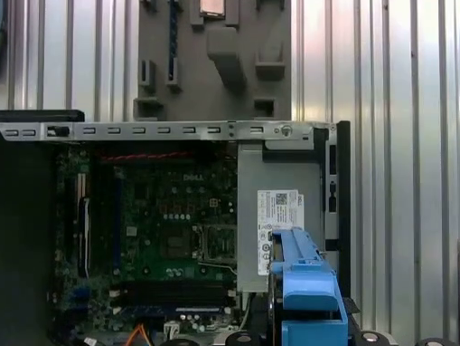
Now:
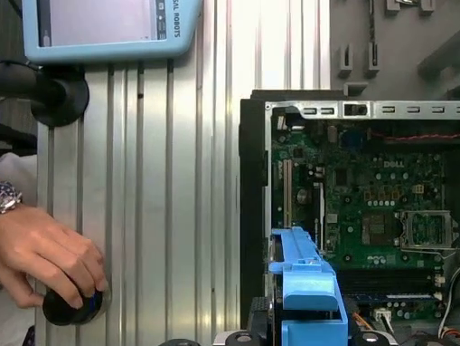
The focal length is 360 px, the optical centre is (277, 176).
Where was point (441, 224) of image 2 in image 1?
[233, 238]
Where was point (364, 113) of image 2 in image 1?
[66, 135]
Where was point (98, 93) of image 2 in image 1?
out of view
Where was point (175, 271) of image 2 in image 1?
out of view
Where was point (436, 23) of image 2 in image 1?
[243, 36]
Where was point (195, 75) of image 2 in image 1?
[7, 87]
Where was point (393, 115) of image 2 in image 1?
[94, 136]
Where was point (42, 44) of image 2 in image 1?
out of view
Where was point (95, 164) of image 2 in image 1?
out of view
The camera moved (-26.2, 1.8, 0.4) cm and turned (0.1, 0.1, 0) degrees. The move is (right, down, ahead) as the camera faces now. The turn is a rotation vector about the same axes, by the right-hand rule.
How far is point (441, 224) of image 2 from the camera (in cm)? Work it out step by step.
In image 1: (233, 238)
Lens distortion: small
With the camera's turn undone = (233, 238) rotated by (-0.1, -0.1, 0) degrees = (232, 239)
Shift in x = 232 - 441 = -209 px
Pixels from centre = 232 - 277 = -45 px
Depth = (focal length * move right - pixels from centre * move ahead) / shift = (360 * (-26.2) - (-45) * 0.4) / (-209) = (-9432 - (-18)) / (-209) = -9414 / (-209) = 45.0 cm
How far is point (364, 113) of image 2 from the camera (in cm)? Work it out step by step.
In image 1: (66, 135)
Lens distortion: small
With the camera's turn undone = (66, 135) rotated by (-0.1, -0.1, 0) degrees = (65, 136)
Shift in x = 65 - 364 = -299 px
Pixels from centre = 65 - 277 = -212 px
Depth = (focal length * move right - pixels from centre * move ahead) / shift = (360 * (-26.2) - (-212) * 0.4) / (-299) = (-9432 - (-84.8)) / (-299) = -9347.2 / (-299) = 31.3 cm
